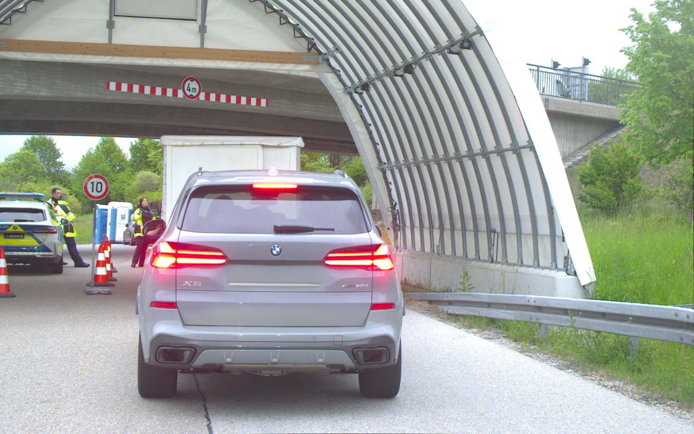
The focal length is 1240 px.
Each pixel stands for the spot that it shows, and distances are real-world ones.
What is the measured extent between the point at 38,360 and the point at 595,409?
529 centimetres

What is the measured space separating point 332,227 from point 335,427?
1427 millimetres

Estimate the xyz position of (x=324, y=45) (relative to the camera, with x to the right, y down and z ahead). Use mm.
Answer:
(-435, -3536, 26448)

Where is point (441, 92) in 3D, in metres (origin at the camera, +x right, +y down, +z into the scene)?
(1.68, -2.08, 21.48)

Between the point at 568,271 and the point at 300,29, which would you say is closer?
the point at 568,271

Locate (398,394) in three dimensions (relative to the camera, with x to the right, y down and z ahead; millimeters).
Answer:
(397, 1326, 9111)

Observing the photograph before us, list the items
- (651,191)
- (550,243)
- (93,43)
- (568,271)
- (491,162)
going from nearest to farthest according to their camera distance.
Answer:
1. (568,271)
2. (550,243)
3. (491,162)
4. (93,43)
5. (651,191)

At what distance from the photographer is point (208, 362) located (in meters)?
8.48

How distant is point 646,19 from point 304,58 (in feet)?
25.3

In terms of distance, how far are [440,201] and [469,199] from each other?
210 cm

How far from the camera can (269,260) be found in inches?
338

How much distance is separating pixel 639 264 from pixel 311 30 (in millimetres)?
10903

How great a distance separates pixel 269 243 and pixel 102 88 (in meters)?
29.9

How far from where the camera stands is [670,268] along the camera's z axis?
54.8 ft

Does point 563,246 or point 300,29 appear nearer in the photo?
point 563,246

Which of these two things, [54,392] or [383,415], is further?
[54,392]

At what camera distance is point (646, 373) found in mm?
11503

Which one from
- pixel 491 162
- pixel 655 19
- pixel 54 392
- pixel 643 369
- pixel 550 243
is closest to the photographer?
pixel 54 392

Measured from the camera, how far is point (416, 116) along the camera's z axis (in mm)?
23692

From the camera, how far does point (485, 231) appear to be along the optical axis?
2125 centimetres

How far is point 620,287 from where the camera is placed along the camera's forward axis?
54.4 feet

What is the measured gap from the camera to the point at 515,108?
1825 cm

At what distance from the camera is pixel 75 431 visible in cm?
814
